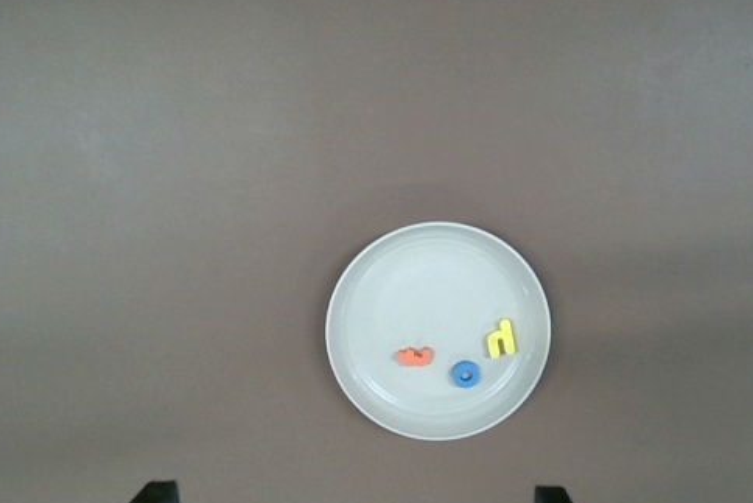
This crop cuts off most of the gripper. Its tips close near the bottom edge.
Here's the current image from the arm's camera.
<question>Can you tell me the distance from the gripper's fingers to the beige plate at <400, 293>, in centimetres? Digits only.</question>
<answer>38.3</answer>
